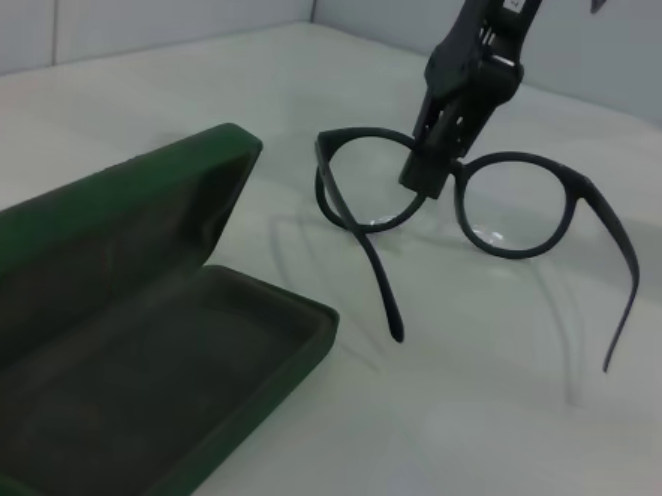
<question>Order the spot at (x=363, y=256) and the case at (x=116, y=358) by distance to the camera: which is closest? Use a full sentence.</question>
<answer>Of the spot at (x=363, y=256) and the case at (x=116, y=358), the one in front from the camera's view is the case at (x=116, y=358).</answer>
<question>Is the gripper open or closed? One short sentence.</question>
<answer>The gripper is closed on the glasses.</answer>
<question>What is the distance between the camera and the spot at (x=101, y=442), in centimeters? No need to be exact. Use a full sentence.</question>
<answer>From the viewpoint of this photo, the spot at (x=101, y=442) is 27 cm away.</answer>
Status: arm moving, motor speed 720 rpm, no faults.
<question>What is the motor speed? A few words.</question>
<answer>720 rpm</answer>
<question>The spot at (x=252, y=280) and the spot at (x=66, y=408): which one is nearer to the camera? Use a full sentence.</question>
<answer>Between the spot at (x=252, y=280) and the spot at (x=66, y=408), the one that comes first in depth is the spot at (x=66, y=408).</answer>
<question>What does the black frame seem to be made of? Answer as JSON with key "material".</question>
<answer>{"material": "plastic"}</answer>
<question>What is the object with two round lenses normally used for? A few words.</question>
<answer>Helping someone see clearly</answer>
